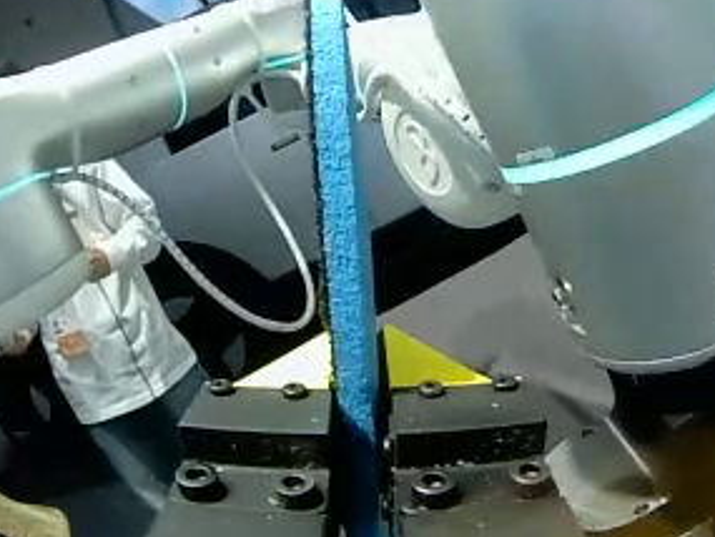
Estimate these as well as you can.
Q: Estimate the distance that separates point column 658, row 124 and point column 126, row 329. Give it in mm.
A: Approx. 1379 mm
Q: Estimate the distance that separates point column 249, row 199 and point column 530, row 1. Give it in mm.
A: Approx. 2587 mm
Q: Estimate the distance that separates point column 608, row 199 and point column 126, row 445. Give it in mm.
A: Approx. 1432 mm
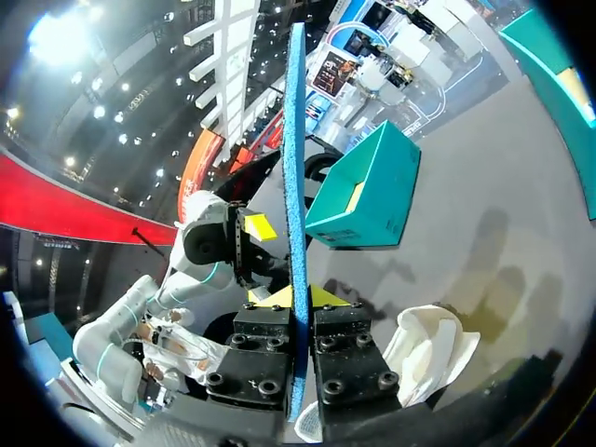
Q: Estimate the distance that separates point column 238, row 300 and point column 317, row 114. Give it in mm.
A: Approx. 6677 mm
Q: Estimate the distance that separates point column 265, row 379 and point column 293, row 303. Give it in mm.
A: Approx. 42 mm
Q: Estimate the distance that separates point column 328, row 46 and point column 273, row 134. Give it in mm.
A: Approx. 3881 mm
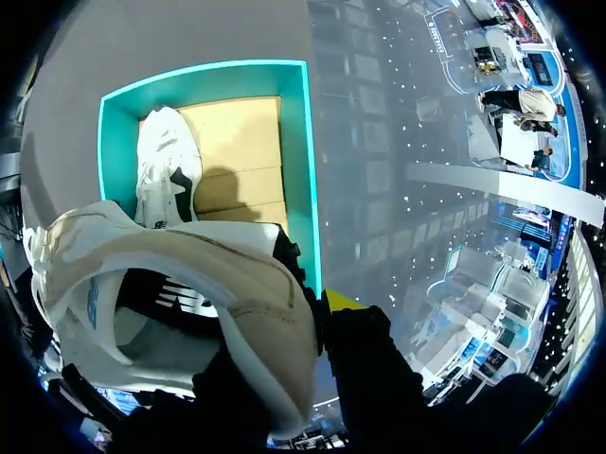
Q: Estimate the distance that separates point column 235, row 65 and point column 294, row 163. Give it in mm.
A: Approx. 174 mm
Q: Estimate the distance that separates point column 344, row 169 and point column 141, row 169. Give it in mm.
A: Approx. 392 mm
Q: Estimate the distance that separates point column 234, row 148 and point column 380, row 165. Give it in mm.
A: Approx. 338 mm
